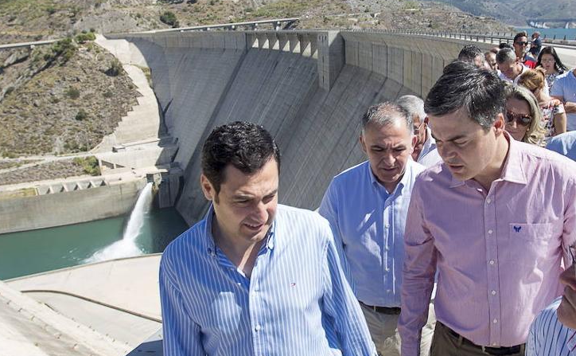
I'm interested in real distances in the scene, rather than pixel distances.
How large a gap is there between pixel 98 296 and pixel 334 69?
11.5 meters

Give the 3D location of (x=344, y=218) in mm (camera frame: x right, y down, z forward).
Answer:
(339, 236, 2989)

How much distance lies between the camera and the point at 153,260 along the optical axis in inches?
760

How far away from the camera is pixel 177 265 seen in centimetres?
193

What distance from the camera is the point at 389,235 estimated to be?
2.94m

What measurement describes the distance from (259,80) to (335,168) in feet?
43.9

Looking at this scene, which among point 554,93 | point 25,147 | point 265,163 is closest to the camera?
point 265,163

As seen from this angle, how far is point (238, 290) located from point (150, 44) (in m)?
49.4

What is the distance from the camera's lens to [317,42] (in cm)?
2198

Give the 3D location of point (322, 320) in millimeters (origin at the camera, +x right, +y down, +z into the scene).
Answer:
(153, 593, 2170)

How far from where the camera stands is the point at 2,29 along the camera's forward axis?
67.9 meters

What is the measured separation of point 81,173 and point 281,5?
41245 millimetres

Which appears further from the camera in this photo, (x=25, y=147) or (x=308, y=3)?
(x=308, y=3)

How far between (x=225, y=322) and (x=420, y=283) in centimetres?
94

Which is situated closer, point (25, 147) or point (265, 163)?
point (265, 163)

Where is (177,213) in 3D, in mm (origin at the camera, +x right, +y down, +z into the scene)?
(-6685, 2048, 32166)

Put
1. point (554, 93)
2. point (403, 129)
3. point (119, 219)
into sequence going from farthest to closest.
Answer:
point (119, 219), point (554, 93), point (403, 129)

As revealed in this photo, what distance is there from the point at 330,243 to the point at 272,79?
2434 centimetres

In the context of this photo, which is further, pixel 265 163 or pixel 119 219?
pixel 119 219

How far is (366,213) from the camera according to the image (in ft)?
9.63

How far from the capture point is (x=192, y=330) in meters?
1.97

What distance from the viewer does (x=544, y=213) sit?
2.05m

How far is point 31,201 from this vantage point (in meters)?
31.7
